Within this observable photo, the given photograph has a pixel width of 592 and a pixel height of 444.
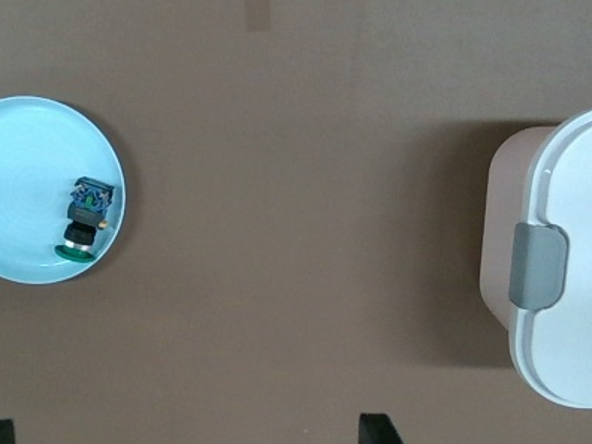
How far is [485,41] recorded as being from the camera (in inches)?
22.45

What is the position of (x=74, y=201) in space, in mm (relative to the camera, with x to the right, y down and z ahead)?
(-213, -20, 534)

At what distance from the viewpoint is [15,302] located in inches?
22.65

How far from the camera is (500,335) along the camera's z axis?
635mm

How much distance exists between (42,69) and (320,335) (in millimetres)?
387

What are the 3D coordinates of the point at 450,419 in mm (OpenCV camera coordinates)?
(164, 212, 650)

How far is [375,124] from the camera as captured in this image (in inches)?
22.67

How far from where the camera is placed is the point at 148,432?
62.0cm

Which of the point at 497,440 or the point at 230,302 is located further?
the point at 497,440

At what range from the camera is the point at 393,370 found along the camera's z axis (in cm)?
63.2

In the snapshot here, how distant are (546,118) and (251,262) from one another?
0.321 metres

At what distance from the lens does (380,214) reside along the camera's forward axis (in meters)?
0.595

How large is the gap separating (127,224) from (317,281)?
0.202 metres

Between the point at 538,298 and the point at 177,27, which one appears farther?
the point at 177,27

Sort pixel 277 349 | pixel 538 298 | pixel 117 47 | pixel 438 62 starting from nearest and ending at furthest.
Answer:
pixel 538 298 → pixel 117 47 → pixel 438 62 → pixel 277 349

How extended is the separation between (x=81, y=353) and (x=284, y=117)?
324 mm

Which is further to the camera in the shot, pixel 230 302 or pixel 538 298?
pixel 230 302

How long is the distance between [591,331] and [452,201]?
17.8 centimetres

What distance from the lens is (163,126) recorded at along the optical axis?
555mm

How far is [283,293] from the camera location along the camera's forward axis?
60.2 centimetres

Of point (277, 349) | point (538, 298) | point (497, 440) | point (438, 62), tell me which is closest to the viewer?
point (538, 298)

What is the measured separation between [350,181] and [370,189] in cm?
2.1

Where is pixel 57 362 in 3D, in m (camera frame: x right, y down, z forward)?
(-0.253, 0.150, 0.593)
